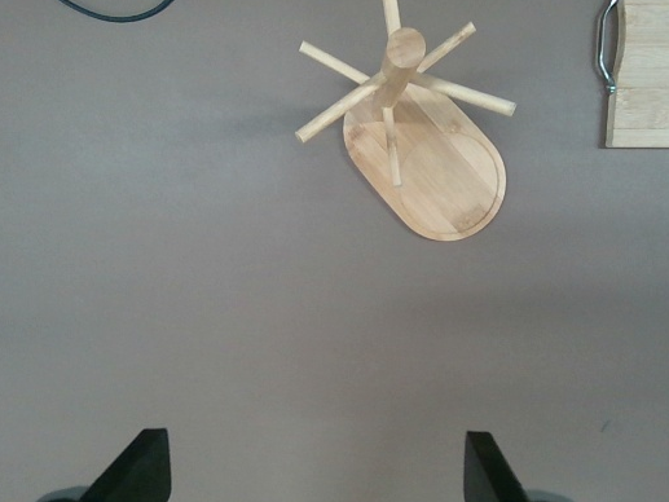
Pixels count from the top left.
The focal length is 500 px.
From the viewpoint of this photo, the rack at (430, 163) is 59 centimeters away.
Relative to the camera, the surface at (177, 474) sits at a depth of 67 centimeters.
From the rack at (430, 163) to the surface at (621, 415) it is 42 centimeters.
